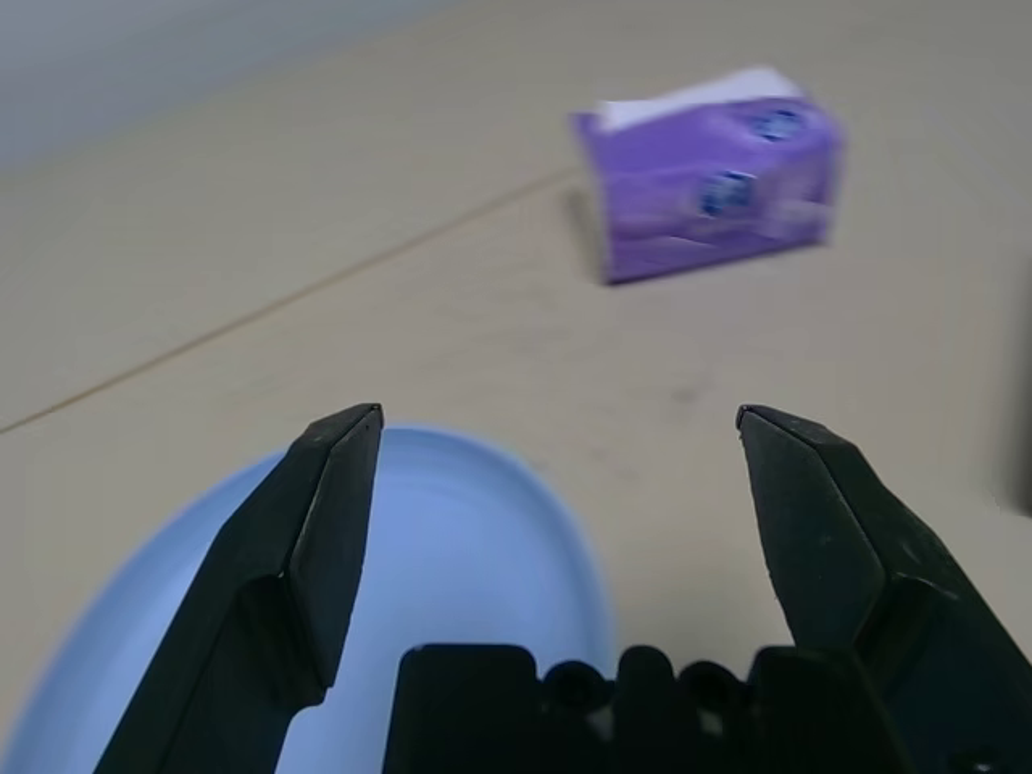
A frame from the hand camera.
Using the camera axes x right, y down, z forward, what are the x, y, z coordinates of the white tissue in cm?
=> (13.1, -16.7, 34.0)
